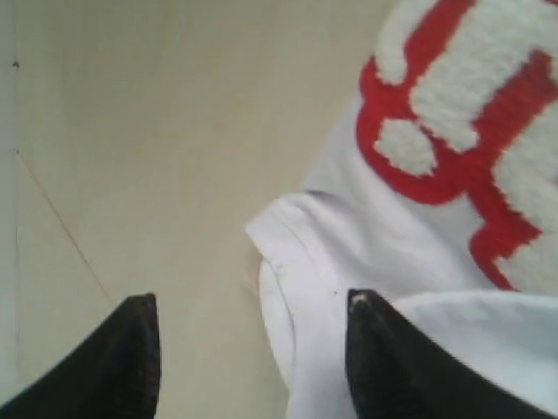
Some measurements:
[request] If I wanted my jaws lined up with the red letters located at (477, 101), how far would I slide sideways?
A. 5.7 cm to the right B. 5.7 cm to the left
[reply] A
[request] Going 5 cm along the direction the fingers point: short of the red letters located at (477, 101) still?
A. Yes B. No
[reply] B
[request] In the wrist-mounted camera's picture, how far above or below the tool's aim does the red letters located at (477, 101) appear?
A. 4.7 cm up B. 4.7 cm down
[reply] A
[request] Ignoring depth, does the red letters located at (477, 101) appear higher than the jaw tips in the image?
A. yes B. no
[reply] A
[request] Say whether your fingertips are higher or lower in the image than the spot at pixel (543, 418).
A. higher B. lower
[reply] A
